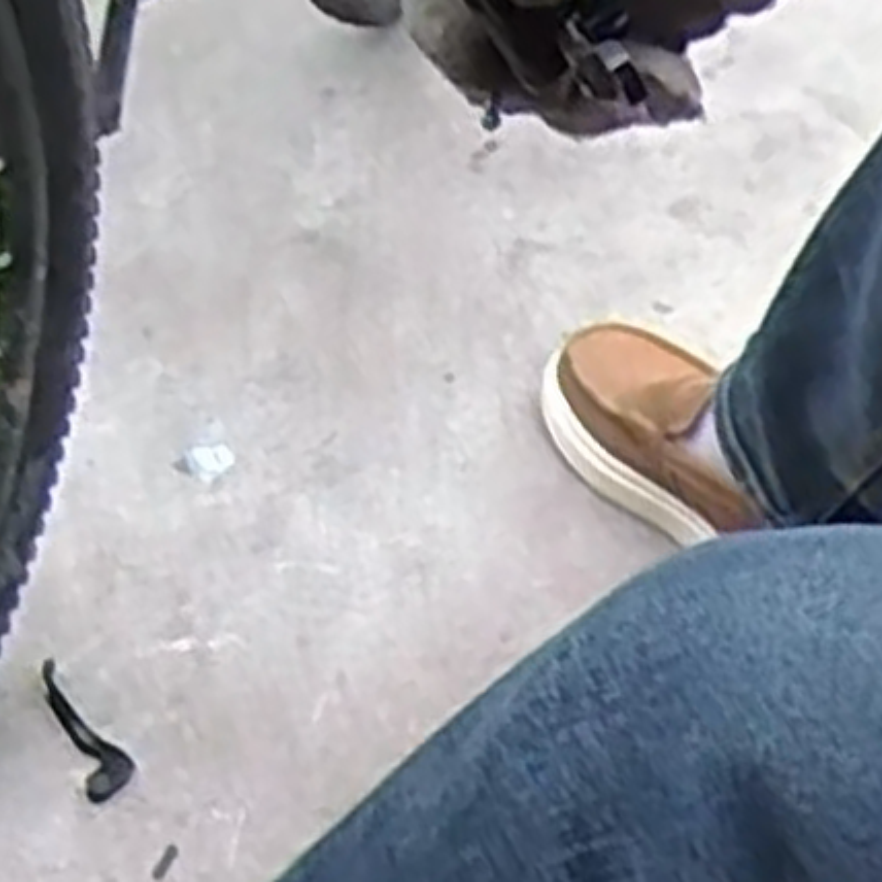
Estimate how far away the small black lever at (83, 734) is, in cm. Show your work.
Edges: (50, 659), (109, 799)
Actual size ~ 8.5 cm
Apparent size = sqrt((109 - 50)**2 + (799 - 659)**2) = 152 px
Focal length ~ 1550 px
Distance from the camera = focal length * actual size / apparent size = 1550 * 8.5 / 152 = 86.7 cm
